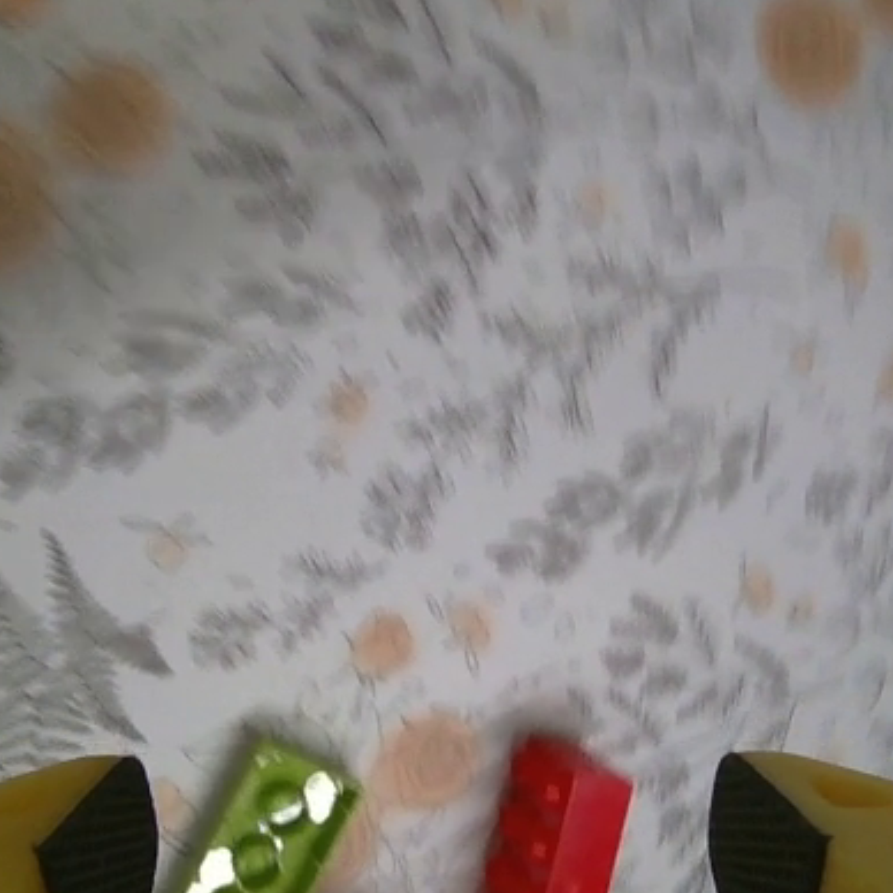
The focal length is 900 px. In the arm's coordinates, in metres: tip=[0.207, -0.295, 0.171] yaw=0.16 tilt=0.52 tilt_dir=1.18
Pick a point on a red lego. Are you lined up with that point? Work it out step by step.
Red lego: at (562, 811)
Spot straight below the gripper: (261, 589)
Gap right in the image ~ 0.075 m
Gap up in the image ~ -0.060 m
Image right, in the arm's axes = (cos(yaw), sin(yaw)) = (cos(0.16), sin(0.16)) = (0.987, 0.159)
Image up, in the arm's axes = (-sin(yaw), cos(yaw)) = (-0.159, 0.987)
Move = gap right * image right + gap up * image up = 0.075 * (0.987, 0.159) + (-0.060) * (-0.159, 0.987) = (0.084, -0.047) m
Goal = tip + move = (0.207, -0.295) + (0.084, -0.047) = (0.291, -0.342) m
Length of the move = sqrt(0.084**2 + (-0.047)**2) = 0.096 m
Lined up (within 0.02 m)? 0.096 >= 0.02, so no
